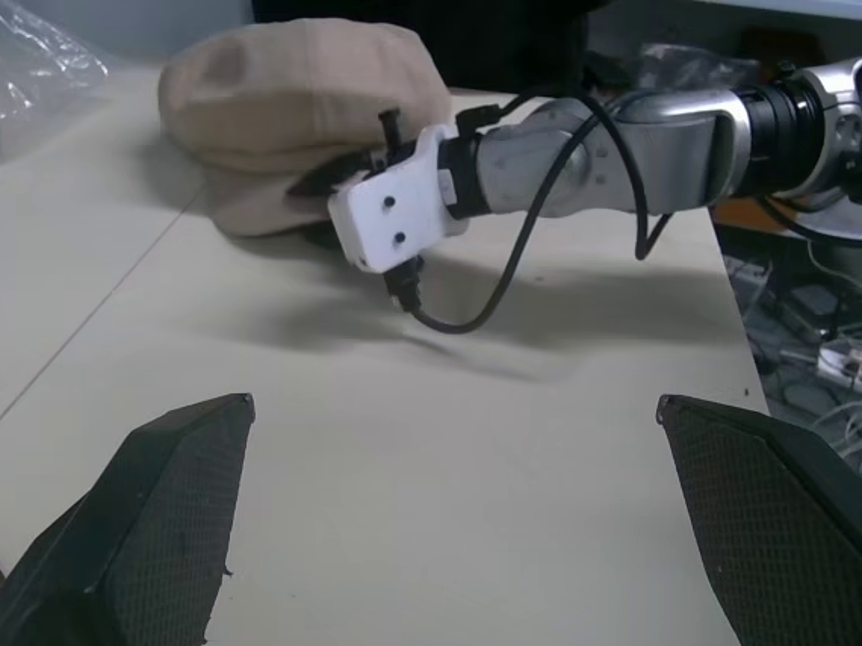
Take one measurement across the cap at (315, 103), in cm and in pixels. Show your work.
True size ≈ 19.1 cm
Edge pixels: (201, 161), (426, 49)
Size in pixels = sqrt((426 - 201)^2 + (161 - 49)^2) = 251 px
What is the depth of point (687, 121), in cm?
28.3
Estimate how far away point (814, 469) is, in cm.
6.6
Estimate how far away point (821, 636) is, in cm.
6.5
